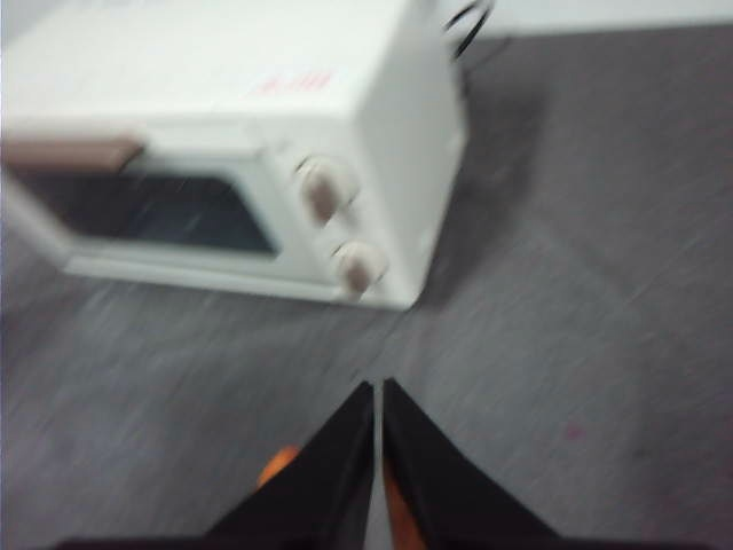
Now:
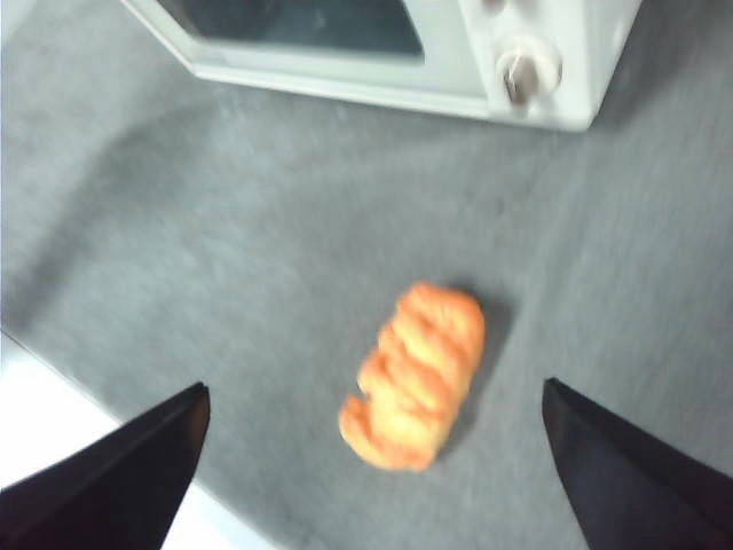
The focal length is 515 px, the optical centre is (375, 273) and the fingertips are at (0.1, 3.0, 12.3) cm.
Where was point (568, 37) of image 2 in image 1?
[384, 241]
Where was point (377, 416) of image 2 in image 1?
out of view
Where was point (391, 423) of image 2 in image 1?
out of view
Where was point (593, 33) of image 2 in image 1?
[403, 239]
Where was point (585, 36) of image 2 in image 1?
[396, 241]
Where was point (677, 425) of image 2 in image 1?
out of view
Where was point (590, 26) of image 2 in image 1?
[398, 235]
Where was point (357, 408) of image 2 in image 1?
out of view
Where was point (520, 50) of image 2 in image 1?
[349, 250]
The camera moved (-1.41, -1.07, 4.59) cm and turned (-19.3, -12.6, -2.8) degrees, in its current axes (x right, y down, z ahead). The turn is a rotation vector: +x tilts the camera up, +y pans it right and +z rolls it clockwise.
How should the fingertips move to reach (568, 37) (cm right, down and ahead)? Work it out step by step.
Same point in image 1: (384, 241)
Lens distortion: small
Corrected for the turn = (384, 241) rotated by (19.3, 12.6, 2.8) degrees = (513, 55)
Parallax in x = 513 - 568 = -55 px
Pixels from centre = 513 - 375 = 138 px
Depth = (focal length * move right - pixels from centre * move ahead) / parallax = (515 * (-1.41) - 138 * 4.59) / (-55) = (-726.15 - 633.42) / (-55) = -1359.57 / (-55) = 24.7 cm
Right of the camera = (x - centre x) * depth / focal length = (568 - 375) * 24.7 / 515 = 9.3 cm
Down from the camera = (y - centre y) * depth / focal length = (37 - 273) * 24.7 / 515 = -11.3 cm
Offset = (right, down, depth) - fingertips = (9.3, -11.3, 24.7) - (0.1, 3.0, 12.3) = (9.2, -14.3, 12.4) cm
If I closed now, would that point be between the fingertips? no
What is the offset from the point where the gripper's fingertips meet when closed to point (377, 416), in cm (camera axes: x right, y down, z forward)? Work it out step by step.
Same point in image 1: out of view, so can't triangulate
Estimated depth ≈ 28.4 cm
Right of the camera = (x - centre x) * depth / focal length = (377 - 375) * 28.4 / 515 = 0.1 cm
Down from the camera = (y - centre y) * depth / focal length = (416 - 273) * 28.4 / 515 = 7.9 cm
Offset = (right, down, depth) - fingertips = (0.1, 7.9, 28.4) - (0.1, 3.0, 12.3) = (0.0, 4.9, 16.1) cm
If I closed now, would that point be between the fingertips? no
